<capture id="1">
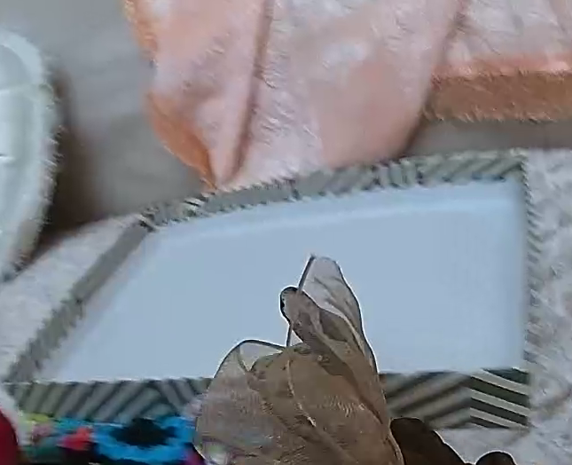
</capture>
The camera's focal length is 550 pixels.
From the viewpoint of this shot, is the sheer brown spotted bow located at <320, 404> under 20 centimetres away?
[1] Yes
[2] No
[1]
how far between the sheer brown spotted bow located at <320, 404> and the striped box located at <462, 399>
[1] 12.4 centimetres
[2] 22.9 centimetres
[1]
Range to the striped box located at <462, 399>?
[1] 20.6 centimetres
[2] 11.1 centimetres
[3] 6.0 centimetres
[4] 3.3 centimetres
[1]
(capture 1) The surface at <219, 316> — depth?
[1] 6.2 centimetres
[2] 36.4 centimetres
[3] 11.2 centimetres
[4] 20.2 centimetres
[2]
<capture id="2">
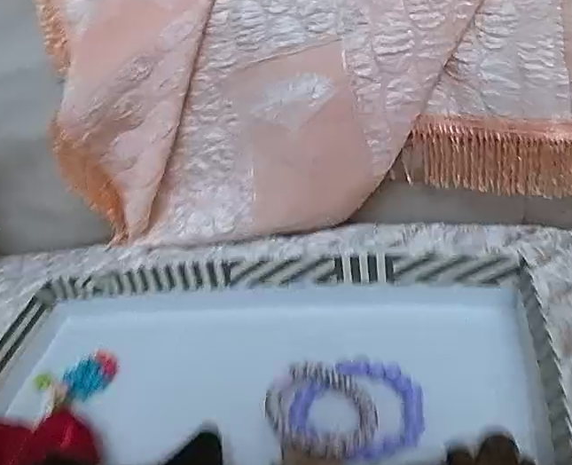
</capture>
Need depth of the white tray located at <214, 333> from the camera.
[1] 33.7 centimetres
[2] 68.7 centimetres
[1]
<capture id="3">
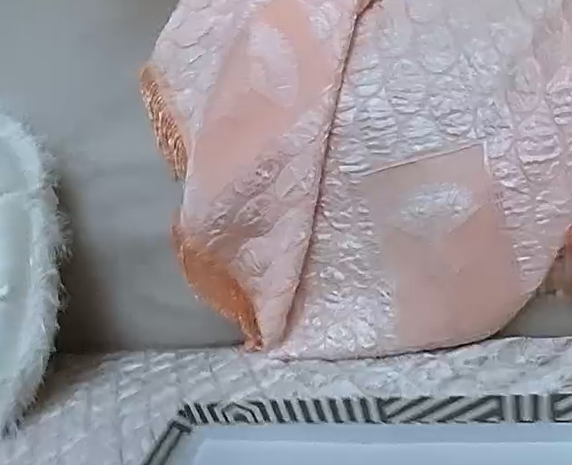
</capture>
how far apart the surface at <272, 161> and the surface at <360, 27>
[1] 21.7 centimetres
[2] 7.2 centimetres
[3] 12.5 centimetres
[3]
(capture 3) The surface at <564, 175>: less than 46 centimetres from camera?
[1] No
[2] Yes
[2]
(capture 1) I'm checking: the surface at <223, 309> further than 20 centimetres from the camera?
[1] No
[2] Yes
[2]
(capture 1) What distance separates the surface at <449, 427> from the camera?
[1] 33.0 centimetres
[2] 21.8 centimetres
[2]
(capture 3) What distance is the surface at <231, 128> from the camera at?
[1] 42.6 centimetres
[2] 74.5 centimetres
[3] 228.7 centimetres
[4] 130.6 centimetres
[1]
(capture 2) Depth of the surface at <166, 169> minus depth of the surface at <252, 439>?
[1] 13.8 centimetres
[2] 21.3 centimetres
[2]
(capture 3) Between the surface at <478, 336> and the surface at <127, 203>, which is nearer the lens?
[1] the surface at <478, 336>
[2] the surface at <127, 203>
[1]
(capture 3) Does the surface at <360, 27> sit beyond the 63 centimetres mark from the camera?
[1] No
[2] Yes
[1]
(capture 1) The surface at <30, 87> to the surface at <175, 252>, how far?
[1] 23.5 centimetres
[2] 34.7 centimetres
[2]
